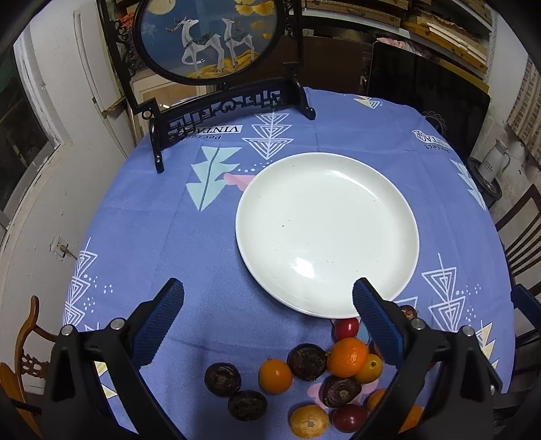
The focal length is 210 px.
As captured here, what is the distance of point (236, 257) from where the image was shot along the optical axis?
27.1 cm

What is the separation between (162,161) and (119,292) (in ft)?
0.87

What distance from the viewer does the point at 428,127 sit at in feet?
1.48

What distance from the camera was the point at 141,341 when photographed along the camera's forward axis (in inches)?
2.42

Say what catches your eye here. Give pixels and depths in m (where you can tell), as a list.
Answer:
- empty white plate (326, 234): 0.276 m
- black stand (209, 37)

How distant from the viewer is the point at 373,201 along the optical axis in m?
0.30

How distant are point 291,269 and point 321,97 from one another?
526 mm

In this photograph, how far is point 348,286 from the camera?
0.769 ft

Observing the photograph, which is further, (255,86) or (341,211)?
(255,86)

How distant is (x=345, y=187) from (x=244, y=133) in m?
0.25

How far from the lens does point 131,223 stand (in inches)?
12.12

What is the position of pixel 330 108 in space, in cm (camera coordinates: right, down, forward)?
(17.1, -31.4, 49.1)

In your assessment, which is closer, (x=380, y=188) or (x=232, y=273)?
(x=232, y=273)

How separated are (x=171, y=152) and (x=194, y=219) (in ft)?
0.69

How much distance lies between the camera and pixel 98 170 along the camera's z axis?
0.94 meters

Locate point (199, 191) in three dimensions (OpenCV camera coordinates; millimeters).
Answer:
(-116, -54, 340)

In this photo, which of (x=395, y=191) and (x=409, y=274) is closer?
(x=409, y=274)

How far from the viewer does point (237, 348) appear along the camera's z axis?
0.21m
